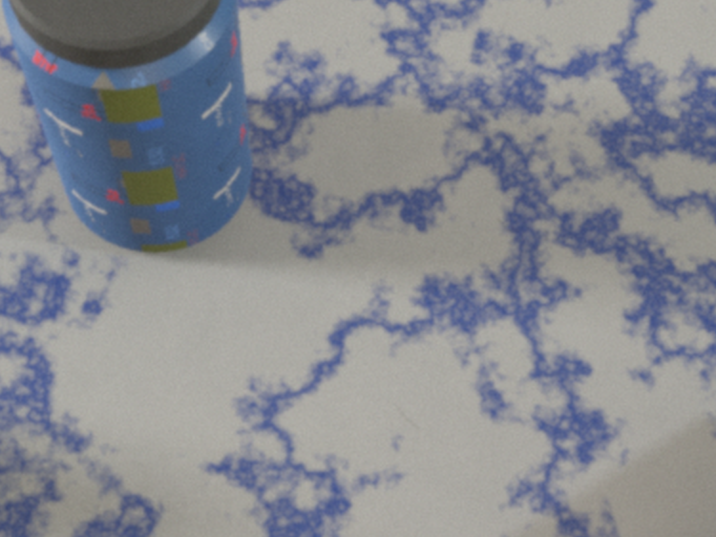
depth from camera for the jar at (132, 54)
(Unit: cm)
46.1 centimeters
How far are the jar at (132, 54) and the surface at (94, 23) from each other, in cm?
1.5 centimeters
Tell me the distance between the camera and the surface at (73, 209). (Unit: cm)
58.7 centimeters
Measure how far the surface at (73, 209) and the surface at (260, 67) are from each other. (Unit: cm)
10.6 centimeters
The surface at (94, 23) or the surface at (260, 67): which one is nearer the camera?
the surface at (94, 23)
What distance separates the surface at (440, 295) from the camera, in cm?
58.4 centimeters
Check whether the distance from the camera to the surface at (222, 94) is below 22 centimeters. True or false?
false
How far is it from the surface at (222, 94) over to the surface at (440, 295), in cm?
13.2 centimeters
